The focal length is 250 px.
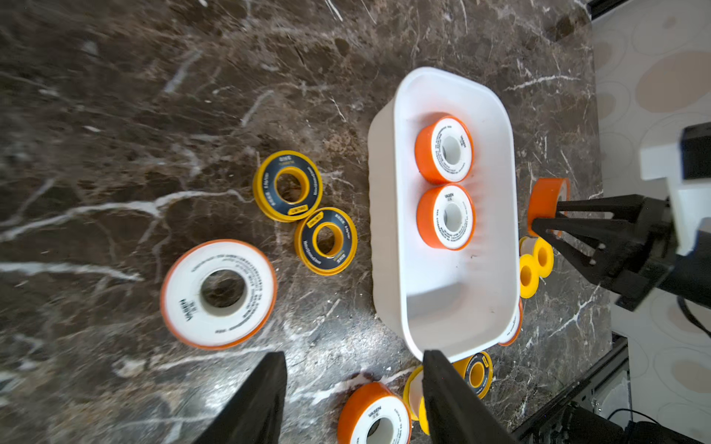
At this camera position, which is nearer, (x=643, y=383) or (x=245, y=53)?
(x=245, y=53)

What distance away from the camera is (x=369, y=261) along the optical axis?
260mm

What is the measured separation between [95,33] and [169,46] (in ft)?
0.133

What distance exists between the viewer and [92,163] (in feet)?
0.533

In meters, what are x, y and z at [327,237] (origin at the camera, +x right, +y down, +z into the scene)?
(-0.024, 0.014, 0.239)

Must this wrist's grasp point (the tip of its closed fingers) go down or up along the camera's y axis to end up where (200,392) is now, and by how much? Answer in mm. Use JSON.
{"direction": "down", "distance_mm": 70}

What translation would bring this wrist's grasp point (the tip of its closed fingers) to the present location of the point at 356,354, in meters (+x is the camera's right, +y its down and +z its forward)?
(0.003, 0.074, 0.155)

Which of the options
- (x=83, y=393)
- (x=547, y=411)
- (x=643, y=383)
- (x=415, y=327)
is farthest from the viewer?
(x=643, y=383)

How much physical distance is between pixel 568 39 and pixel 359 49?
1.659 ft

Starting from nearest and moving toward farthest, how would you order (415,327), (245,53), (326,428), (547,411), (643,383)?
(245,53) < (326,428) < (415,327) < (547,411) < (643,383)

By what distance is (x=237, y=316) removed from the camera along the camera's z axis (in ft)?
0.589

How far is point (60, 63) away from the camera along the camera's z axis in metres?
0.157

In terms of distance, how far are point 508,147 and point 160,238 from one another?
335mm

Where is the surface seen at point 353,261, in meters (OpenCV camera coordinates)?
(0.000, 0.038, 0.252)

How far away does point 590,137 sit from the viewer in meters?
0.523

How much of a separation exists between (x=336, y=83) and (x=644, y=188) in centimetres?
73.0

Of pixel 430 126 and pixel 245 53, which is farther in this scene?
pixel 430 126

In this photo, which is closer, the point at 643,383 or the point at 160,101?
the point at 160,101

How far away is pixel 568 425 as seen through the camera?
16.37 inches

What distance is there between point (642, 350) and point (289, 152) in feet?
2.858

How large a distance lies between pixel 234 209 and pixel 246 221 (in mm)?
13

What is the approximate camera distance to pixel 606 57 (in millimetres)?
586

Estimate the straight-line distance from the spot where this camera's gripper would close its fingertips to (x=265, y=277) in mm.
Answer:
116

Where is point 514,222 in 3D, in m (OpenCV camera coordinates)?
(0.176, 0.001, 0.270)

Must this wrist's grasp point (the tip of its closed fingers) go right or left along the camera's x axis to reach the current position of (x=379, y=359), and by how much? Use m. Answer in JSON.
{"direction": "right", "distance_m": 0.028}

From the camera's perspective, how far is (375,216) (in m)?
0.240

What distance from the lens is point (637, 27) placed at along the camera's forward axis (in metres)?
0.541
